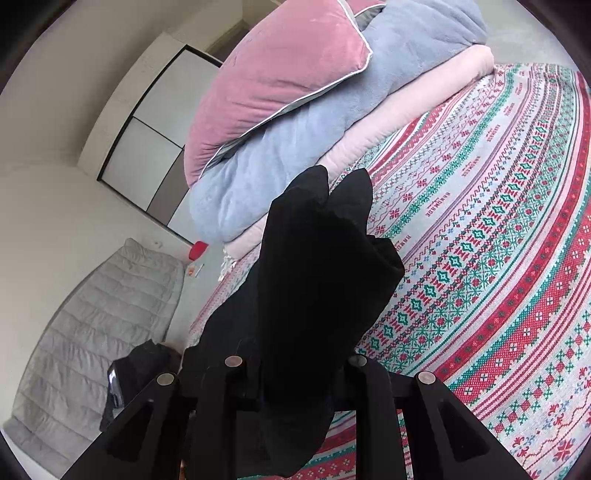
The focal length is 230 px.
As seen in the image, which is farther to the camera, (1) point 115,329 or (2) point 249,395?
(1) point 115,329

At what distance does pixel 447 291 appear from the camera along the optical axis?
0.163 m

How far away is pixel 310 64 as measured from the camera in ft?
0.835

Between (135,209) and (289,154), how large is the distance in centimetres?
222.6

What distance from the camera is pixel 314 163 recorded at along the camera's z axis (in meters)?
0.420

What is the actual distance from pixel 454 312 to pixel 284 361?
0.148 m

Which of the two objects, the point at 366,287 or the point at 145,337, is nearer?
the point at 366,287

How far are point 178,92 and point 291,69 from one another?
2.048 m

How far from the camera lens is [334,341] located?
0.077m

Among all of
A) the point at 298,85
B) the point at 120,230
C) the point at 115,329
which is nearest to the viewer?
the point at 298,85

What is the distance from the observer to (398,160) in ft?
1.043

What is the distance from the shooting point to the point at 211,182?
0.536m

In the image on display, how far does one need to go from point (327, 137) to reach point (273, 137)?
11.4 cm

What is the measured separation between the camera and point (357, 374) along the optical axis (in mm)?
77

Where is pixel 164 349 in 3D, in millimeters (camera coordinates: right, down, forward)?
(-449, 311, 634)

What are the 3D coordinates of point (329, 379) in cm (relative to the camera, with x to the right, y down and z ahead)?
(1.3, 4.9, 8.2)

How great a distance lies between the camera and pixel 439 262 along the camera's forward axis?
18.4 centimetres
